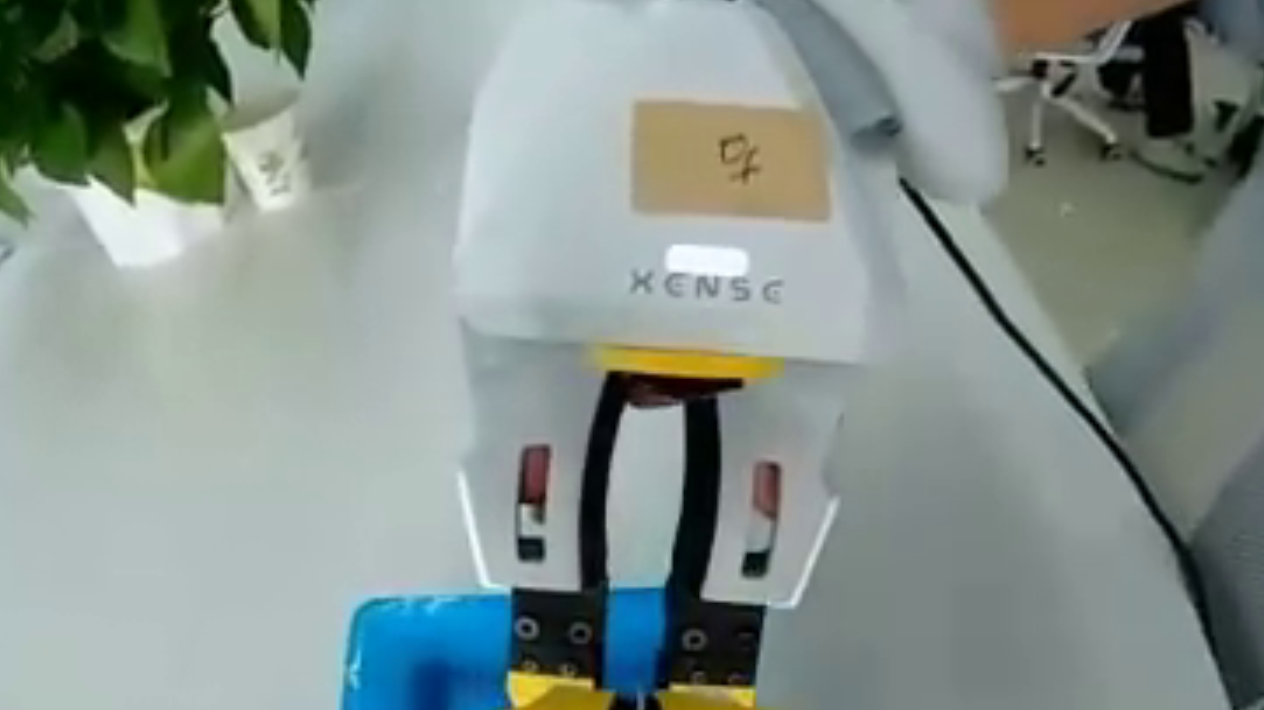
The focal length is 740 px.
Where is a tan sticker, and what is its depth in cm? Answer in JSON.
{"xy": [705, 162], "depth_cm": 9.3}
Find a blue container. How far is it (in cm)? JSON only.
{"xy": [425, 662], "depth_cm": 27.3}
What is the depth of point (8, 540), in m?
0.322
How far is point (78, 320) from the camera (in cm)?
46.2
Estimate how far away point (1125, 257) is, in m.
1.556
